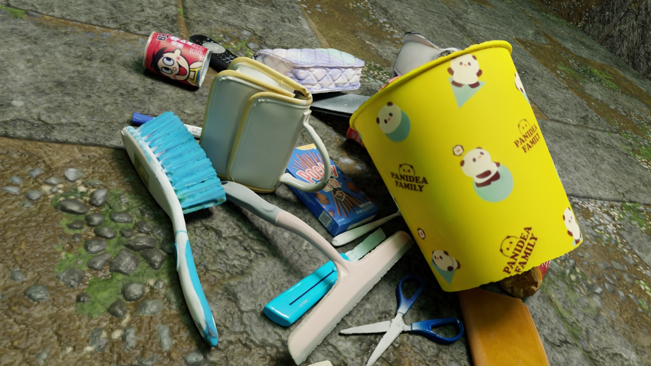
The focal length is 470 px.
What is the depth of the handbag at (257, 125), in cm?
60.2
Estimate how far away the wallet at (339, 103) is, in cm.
86.6
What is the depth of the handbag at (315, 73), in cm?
88.8
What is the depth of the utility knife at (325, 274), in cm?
58.2
